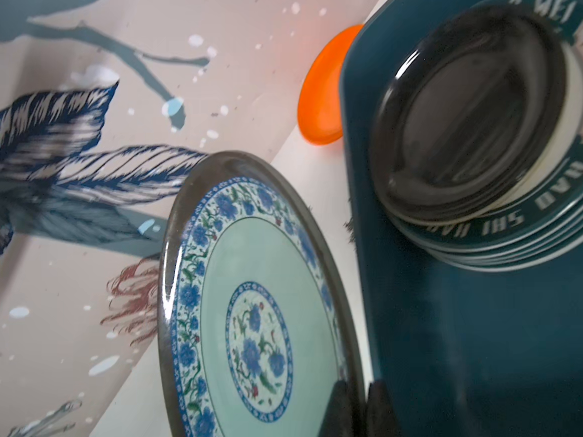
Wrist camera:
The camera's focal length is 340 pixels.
distance camera pixel column 248, row 371
(in mm) 169 millimeters
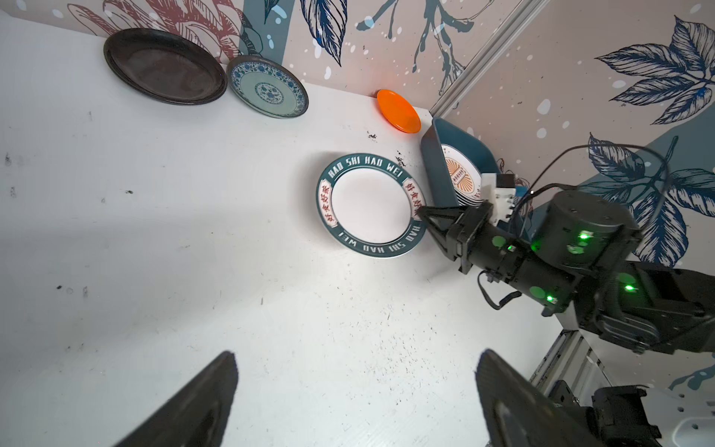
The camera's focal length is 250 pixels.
distance camera pixel column 207, row 67
(in mm) 427 millimeters
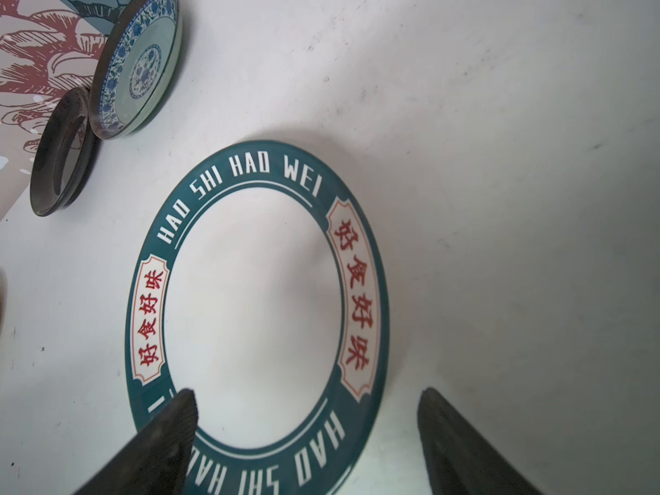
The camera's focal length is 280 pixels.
distance camera pixel column 334, row 81
(in mm) 159 millimeters
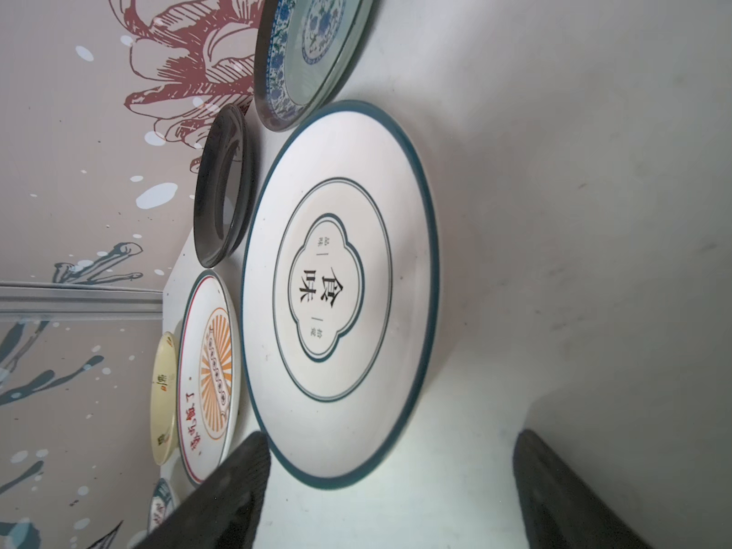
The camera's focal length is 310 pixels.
distance camera pixel column 637, row 87
(in mm) 77 millimeters
